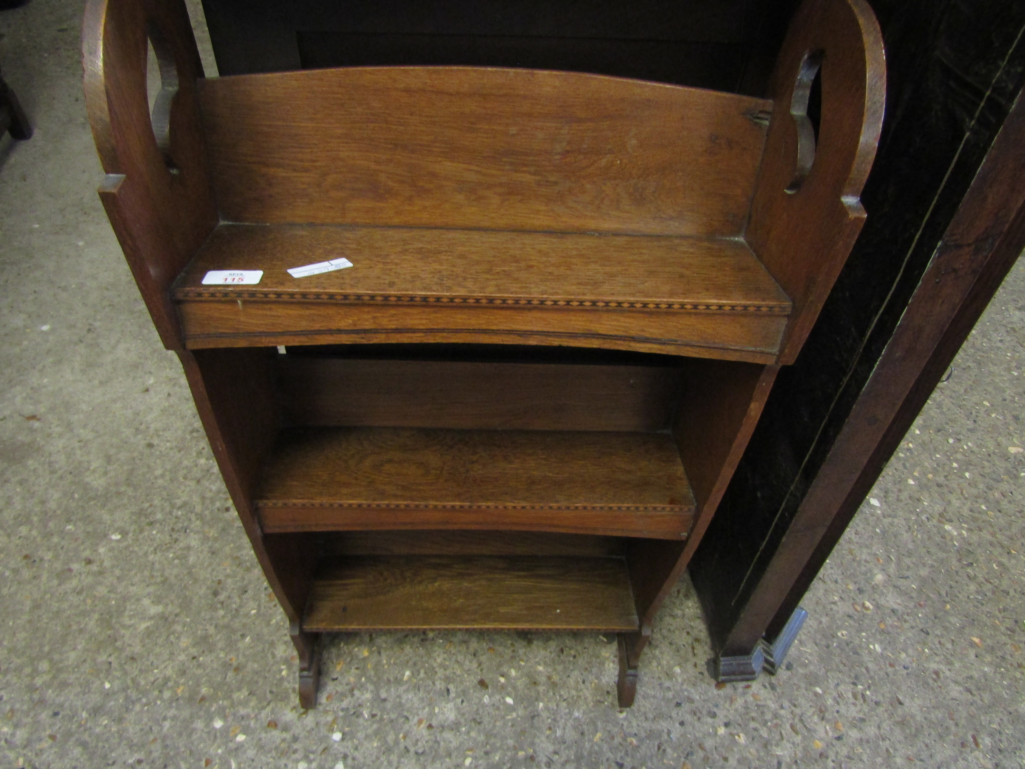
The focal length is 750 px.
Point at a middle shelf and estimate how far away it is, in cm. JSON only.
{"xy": [477, 482], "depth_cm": 75.4}
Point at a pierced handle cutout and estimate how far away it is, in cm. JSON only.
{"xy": [162, 93], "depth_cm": 57.2}
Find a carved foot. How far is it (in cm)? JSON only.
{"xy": [625, 676], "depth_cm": 87.4}
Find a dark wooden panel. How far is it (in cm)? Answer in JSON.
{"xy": [483, 149], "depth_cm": 64.9}
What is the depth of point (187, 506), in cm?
110.4
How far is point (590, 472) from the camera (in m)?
0.77
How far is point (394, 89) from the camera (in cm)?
62.1
